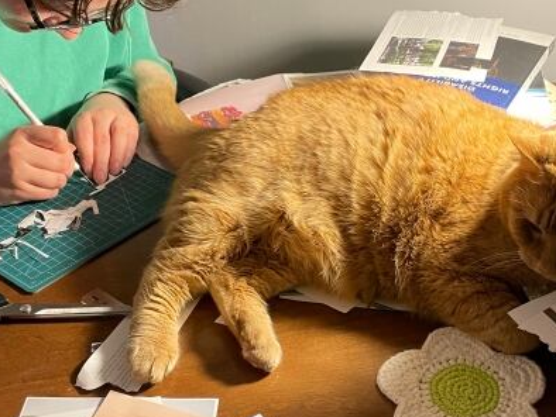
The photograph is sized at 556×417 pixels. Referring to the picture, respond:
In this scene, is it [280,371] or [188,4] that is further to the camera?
[188,4]

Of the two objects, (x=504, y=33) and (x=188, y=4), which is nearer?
(x=504, y=33)

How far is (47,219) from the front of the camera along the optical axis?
113cm

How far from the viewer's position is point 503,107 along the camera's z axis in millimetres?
1239

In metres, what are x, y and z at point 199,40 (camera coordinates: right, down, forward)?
(-0.18, -0.40, 1.88)

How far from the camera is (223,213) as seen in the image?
1.05m

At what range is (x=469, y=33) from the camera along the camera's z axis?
4.60 ft

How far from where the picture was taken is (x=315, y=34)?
171 cm

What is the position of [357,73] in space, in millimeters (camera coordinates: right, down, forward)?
(132, -223, 1302)

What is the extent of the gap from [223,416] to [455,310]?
310 millimetres

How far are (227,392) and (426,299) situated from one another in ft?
0.91

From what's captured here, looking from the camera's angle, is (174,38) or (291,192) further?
(174,38)

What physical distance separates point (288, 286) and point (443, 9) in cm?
78

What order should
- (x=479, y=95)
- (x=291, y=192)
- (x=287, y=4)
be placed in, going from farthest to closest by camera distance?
(x=287, y=4) > (x=479, y=95) > (x=291, y=192)

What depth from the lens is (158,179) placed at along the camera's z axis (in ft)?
4.04

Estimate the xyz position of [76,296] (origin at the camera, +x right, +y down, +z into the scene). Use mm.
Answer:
(-251, 111, 1028)

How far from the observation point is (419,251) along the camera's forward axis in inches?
40.2

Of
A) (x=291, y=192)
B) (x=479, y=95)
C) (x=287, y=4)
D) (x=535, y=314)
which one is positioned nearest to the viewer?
(x=535, y=314)

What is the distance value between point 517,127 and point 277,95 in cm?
35

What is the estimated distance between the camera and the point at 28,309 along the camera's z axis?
98 centimetres

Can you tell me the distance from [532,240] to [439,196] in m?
0.14

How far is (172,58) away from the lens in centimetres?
195

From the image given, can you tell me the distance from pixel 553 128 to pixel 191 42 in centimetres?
103
